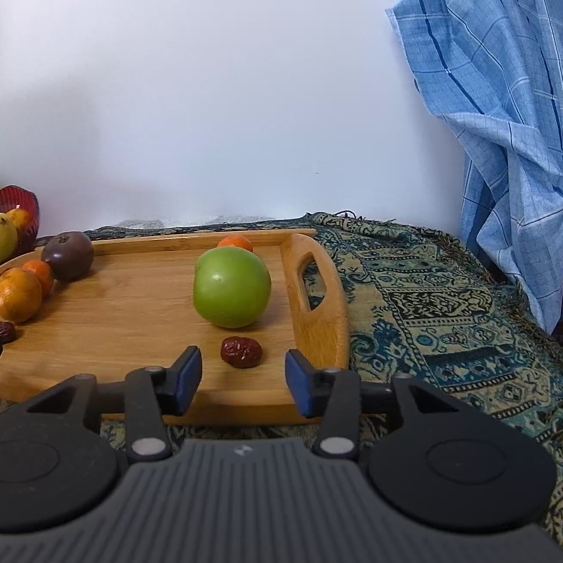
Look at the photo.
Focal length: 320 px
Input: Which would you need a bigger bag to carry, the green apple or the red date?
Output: The green apple.
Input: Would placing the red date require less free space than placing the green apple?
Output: Yes.
